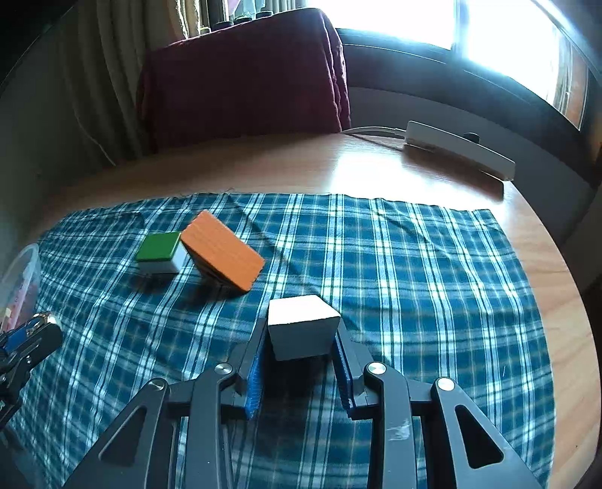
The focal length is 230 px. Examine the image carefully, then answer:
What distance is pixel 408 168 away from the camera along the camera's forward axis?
0.850 ft

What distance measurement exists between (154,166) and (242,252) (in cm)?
30.2

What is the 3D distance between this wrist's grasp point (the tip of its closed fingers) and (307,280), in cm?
3.8

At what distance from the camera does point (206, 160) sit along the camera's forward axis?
0.292m

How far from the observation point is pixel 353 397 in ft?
0.227

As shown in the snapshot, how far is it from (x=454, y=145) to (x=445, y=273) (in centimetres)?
23.3

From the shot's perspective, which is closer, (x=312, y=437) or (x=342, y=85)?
(x=312, y=437)

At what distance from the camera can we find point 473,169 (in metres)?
0.269

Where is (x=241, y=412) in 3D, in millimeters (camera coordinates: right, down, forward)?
(-21, 50, 65)

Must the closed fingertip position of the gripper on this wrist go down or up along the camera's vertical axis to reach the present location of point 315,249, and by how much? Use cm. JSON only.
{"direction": "up", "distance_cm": 4.7}

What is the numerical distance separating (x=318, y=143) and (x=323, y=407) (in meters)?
0.325

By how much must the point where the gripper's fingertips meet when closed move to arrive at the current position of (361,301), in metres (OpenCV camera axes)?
(0.036, -0.012, 0.015)

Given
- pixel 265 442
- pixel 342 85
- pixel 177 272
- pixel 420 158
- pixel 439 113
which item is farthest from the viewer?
pixel 439 113

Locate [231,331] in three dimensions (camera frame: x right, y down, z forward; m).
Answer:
(-0.044, 0.042, 0.134)

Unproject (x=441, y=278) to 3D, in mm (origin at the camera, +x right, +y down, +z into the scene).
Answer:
(104, 11, 152)

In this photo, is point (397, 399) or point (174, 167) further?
point (174, 167)

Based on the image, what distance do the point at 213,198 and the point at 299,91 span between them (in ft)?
0.783

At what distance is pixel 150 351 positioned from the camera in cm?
12.4

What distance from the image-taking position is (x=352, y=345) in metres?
0.095

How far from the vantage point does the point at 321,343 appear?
0.345 feet

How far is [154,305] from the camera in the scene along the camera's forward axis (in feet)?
0.477

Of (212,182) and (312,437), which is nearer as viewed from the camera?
(312,437)

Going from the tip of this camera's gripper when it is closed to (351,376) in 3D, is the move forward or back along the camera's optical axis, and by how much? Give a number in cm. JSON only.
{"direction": "back", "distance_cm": 5.4}

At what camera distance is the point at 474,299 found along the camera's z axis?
13.5 cm

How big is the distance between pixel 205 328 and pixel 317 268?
8.7 centimetres

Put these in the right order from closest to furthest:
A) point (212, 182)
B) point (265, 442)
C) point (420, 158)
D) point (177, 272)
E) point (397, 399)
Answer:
point (397, 399)
point (265, 442)
point (177, 272)
point (212, 182)
point (420, 158)
